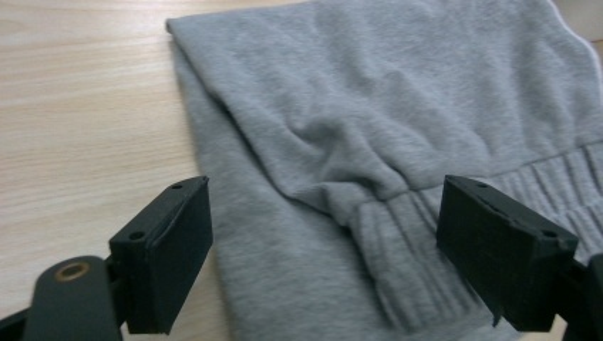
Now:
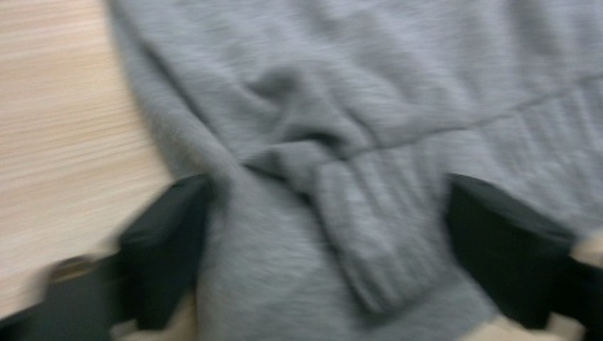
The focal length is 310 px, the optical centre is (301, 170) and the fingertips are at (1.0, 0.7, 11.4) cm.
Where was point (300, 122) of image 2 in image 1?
[345, 167]
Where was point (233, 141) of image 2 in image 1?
[283, 179]
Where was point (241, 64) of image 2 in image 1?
[289, 112]
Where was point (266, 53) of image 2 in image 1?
[309, 102]
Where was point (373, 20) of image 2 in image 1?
[403, 81]
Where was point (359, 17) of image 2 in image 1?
[391, 78]
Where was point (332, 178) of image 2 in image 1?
[371, 215]
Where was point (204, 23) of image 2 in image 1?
[258, 73]
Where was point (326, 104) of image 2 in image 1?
[367, 153]
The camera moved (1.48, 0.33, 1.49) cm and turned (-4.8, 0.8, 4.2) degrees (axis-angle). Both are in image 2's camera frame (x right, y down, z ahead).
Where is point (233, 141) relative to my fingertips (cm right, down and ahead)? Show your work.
In image 1: (283, 179)
Lens distortion: small
Without the rotation = (283, 179) rotated by (4.8, -0.8, -4.2) degrees = (278, 154)
Shift in x = 278 - 233 = 45 px
Pixels from centre = 278 - 301 = -23 px
Depth = (focal length * move right - pixels from centre * move ahead) / shift = (310 * 1.48 - (-23) * 1.49) / 45 = (458.8 - (-34.27)) / 45 = 493.07 / 45 = 11.0 cm
Right of the camera = (x - centre x) * depth / focal length = (233 - 301) * 11.0 / 310 = -2.4 cm
Down from the camera = (y - centre y) * depth / focal length = (141 - 170) * 11.0 / 310 = -1.0 cm
From the fingertips = (right, down, depth) - fingertips = (-2.4, -1.0, 11.0) - (1.0, 0.7, 11.4) = (-3.4, -1.7, -0.4) cm
Would the fingertips close on that exact spot? no
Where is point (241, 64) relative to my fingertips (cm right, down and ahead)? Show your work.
In image 1: (289, 112)
Lens distortion: small
Without the rotation = (289, 112) rotated by (4.8, -0.8, -4.2) degrees = (279, 86)
Shift in x = 279 - 241 = 38 px
Pixels from centre = 279 - 301 = -22 px
Depth = (focal length * move right - pixels from centre * move ahead) / shift = (310 * 1.48 - (-22) * 1.49) / 38 = (458.8 - (-32.78)) / 38 = 491.58 / 38 = 12.9 cm
Right of the camera = (x - centre x) * depth / focal length = (241 - 301) * 12.9 / 310 = -2.5 cm
Down from the camera = (y - centre y) * depth / focal length = (64 - 170) * 12.9 / 310 = -4.4 cm
From the fingertips = (right, down, depth) - fingertips = (-2.5, -4.4, 12.9) - (1.0, 0.7, 11.4) = (-3.5, -5.1, 1.5) cm
Would the fingertips close on that exact spot? no
